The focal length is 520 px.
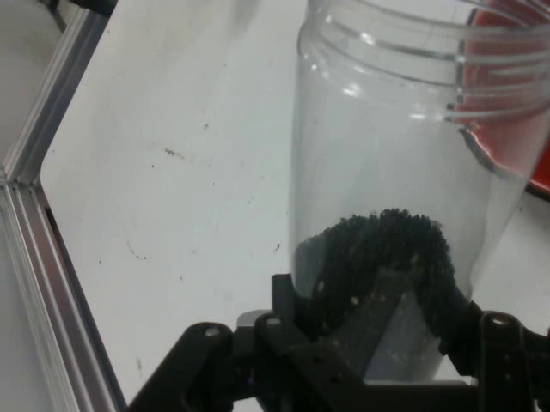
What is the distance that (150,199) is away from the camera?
0.557m

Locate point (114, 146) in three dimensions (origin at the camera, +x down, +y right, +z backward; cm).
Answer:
(-7.3, -19.4, -63.2)

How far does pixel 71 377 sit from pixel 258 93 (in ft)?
1.544

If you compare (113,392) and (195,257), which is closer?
(195,257)

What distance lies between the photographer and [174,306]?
49.6 cm

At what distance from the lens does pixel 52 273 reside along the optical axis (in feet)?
2.746

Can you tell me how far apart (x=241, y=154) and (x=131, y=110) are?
8.66 inches

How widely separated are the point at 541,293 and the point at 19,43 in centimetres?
189.3

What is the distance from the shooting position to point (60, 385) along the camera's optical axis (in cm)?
68.7

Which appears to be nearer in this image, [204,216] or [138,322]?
[204,216]

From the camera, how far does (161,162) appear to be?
0.555 metres

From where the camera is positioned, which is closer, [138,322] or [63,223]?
[138,322]

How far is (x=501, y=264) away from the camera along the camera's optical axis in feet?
0.962

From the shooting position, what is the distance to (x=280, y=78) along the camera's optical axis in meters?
0.449

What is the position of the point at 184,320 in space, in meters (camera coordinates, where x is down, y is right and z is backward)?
(0.106, -0.083, -0.481)

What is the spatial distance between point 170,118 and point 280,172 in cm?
18.6

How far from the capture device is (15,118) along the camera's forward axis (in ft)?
4.300

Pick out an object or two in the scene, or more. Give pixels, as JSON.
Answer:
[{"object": "jar", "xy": [404, 154]}]
